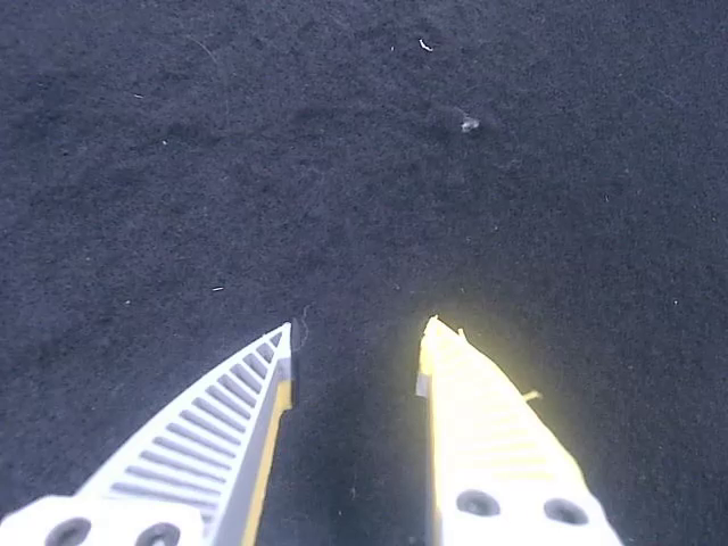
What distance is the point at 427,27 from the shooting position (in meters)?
0.225

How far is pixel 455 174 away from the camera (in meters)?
0.205

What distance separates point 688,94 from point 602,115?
63mm

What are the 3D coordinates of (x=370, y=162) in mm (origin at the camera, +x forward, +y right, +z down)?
(196, 8, -40)

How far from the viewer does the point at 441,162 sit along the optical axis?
205 mm

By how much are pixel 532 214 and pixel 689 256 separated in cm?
8.0

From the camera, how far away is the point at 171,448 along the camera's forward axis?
0.286 feet

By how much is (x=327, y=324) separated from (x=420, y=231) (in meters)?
0.051

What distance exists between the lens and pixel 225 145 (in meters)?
0.183

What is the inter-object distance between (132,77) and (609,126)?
0.203 m

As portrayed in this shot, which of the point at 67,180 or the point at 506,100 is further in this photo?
the point at 506,100

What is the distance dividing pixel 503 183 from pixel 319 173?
0.077 meters

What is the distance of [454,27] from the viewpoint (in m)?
0.229

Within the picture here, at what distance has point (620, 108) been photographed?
0.802 ft

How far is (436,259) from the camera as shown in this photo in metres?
0.191

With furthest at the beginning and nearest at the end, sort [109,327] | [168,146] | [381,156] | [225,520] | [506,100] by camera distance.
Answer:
[506,100] → [381,156] → [168,146] → [109,327] → [225,520]

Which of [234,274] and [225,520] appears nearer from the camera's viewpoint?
[225,520]

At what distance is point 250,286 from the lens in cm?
17.0

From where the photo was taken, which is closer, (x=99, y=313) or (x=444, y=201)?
(x=99, y=313)

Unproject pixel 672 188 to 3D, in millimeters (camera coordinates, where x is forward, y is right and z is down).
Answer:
(239, 148, -36)

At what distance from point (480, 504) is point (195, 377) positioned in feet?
0.338

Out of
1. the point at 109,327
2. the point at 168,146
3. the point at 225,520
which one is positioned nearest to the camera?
the point at 225,520

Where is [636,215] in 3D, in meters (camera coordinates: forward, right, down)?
(0.227, 0.125, -0.022)
